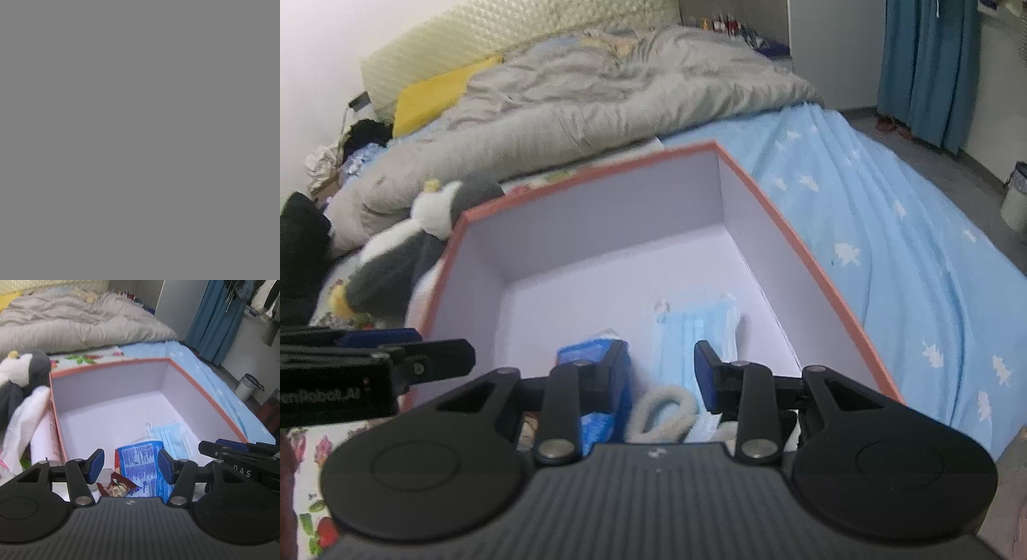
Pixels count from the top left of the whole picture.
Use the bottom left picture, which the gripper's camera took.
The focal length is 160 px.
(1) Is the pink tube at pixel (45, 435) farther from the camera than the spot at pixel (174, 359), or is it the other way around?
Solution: The spot at pixel (174, 359).
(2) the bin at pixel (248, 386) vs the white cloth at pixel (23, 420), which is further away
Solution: The bin.
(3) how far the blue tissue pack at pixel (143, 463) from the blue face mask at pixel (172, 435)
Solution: Approx. 14 cm.
